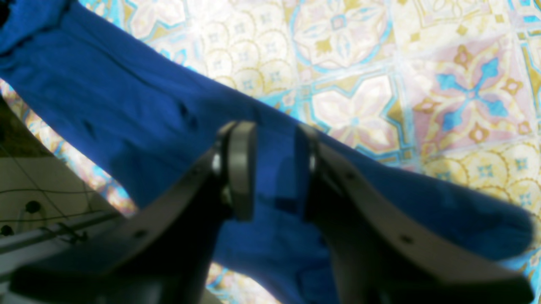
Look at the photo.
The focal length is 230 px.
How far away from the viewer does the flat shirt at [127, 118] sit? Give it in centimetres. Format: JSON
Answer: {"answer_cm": 22.5}
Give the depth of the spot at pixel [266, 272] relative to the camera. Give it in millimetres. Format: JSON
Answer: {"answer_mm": 195}
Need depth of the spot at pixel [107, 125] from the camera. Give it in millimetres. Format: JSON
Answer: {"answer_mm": 228}
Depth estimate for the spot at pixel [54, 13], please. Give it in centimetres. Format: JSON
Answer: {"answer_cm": 27.1}
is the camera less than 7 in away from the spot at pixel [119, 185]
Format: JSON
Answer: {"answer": false}
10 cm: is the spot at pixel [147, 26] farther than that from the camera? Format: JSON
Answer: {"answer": true}
